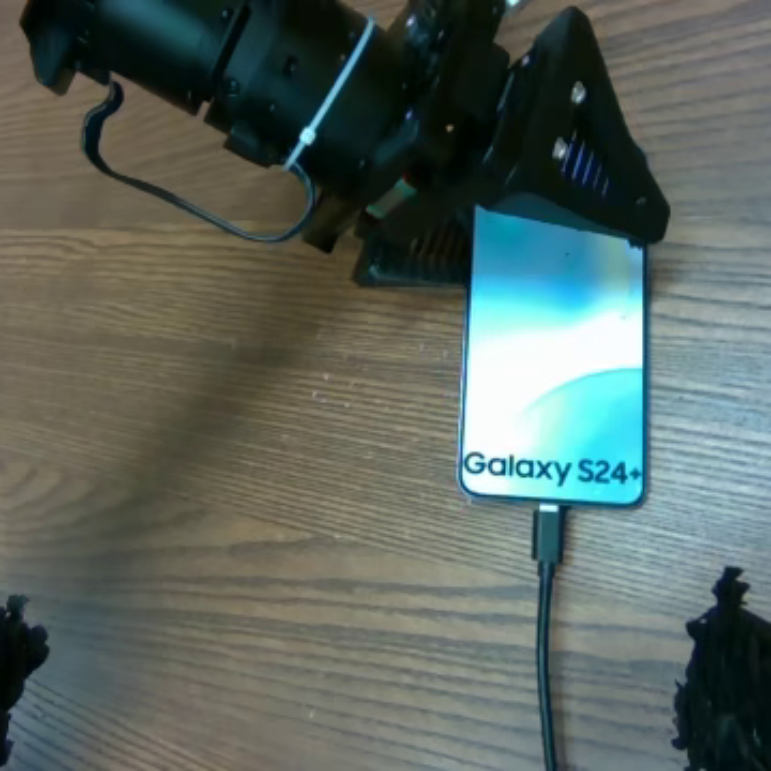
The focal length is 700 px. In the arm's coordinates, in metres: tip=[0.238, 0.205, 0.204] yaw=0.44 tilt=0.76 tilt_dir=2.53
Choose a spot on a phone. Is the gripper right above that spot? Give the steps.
Phone: at (555, 384)
Spot straight below the gripper: (590, 571)
Error right in the image ≈ -0.008 m
Error up in the image ≈ 0.078 m
Image right, in the arm's axes = (cos(yaw), sin(yaw)) = (cos(0.44), sin(0.44)) = (0.905, 0.426)
Image up, in the arm's axes = (-sin(yaw), cos(yaw)) = (-0.426, 0.905)
Move = error right × image right + error up × image up = -0.008 × (0.905, 0.426) + 0.078 × (-0.426, 0.905) = (-0.040, 0.067) m
New position = tip + move = (0.238, 0.205) + (-0.040, 0.067) = (0.198, 0.272) m
Distance to move = √((-0.040)² + 0.067²) = 0.078 m
Lined up (within 0.02 m)? 0.078 ≥ 0.02, so no
